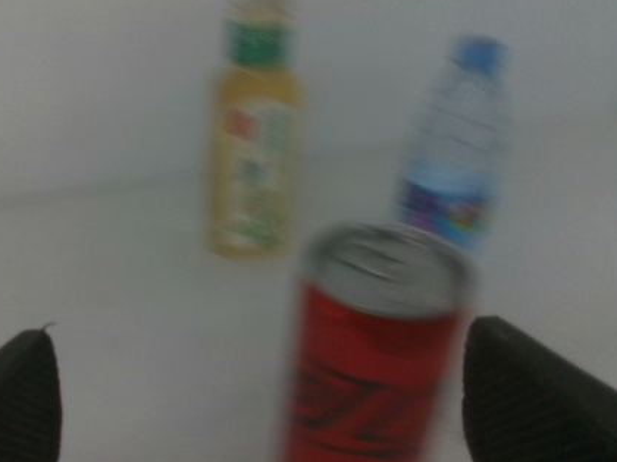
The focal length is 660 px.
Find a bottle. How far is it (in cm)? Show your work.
Pixel: (256, 116)
Endpoints: (213, 117), (300, 120)
Size in pixels = √((300 - 213)² + (120 - 117)²) = 87 px
Physical size ≈ 6.1 cm
Depth = focal length · physical size / size in pixels = 660 · 6.1 / 87 = 46.3 cm
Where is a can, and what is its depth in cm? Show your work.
Pixel: (387, 289)
Endpoints: (297, 340), (447, 356)
Size in pixels = √((447 - 297)² + (356 - 340)²) = 151 px
Physical size ≈ 4.6 cm
Depth = focal length · physical size / size in pixels = 660 · 4.6 / 151 = 20.1 cm
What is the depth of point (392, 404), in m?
0.202
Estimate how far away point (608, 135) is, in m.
0.722
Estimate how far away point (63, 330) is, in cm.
41.6
